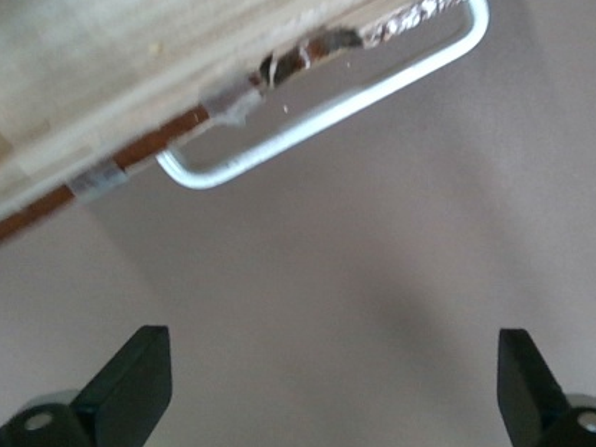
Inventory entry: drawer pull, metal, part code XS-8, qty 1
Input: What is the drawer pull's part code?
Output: XS-8
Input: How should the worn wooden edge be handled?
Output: Avoid rubbing or catching the worn edge, since it looks chipped and could splinter or peel further.
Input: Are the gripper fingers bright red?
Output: No, the gripper fingers are black.
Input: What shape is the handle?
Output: It is a long bar with rounded, bent ends, like a stretched U.
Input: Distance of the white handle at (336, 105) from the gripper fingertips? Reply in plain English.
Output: I'd put it at 125 millimetres.
